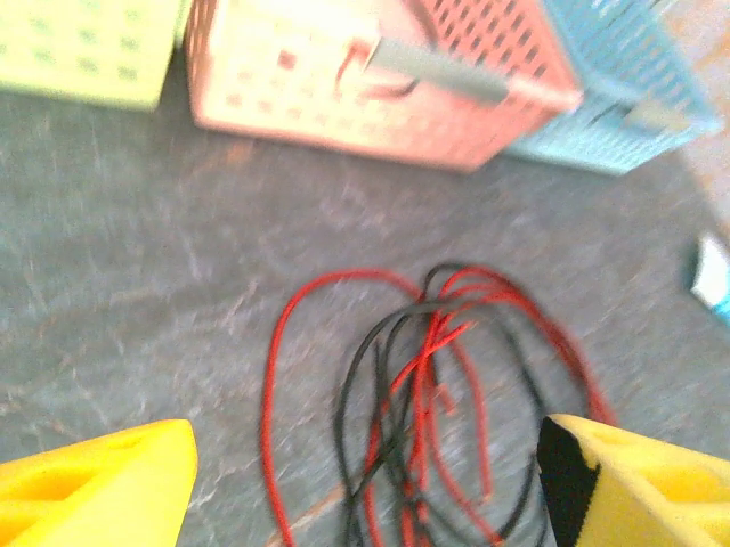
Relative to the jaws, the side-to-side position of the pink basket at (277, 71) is 0.04 m to the left.
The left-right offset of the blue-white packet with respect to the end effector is 0.32 m to the right.
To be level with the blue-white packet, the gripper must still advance 0.30 m.
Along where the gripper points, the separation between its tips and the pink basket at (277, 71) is 0.14 m.
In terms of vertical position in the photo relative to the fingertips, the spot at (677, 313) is further up.
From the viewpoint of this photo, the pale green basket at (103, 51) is 0.18 m away.
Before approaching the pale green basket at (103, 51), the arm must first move 0.11 m to the left and 0.07 m up.
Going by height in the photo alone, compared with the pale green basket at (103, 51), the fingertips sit lower.
